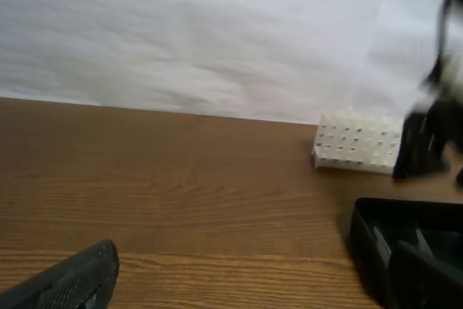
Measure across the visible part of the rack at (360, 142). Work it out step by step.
Physical size ≈ 10.2 cm
Opposite edges: (353, 169), (359, 112)
Apparent size = √((359 − 353)² + (169 − 112)²) = 57 px
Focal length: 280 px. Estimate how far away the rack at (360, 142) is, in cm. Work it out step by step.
Distance = focal length × physical size ÷ apparent size = 280 × 10.2 ÷ 57 = 50.1 cm
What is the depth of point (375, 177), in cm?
49.1
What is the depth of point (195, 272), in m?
0.283
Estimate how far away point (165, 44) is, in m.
0.556
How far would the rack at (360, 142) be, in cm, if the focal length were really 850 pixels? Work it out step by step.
Distance = focal length × physical size ÷ apparent size = 850 × 10.2 ÷ 57 = 152.1 cm
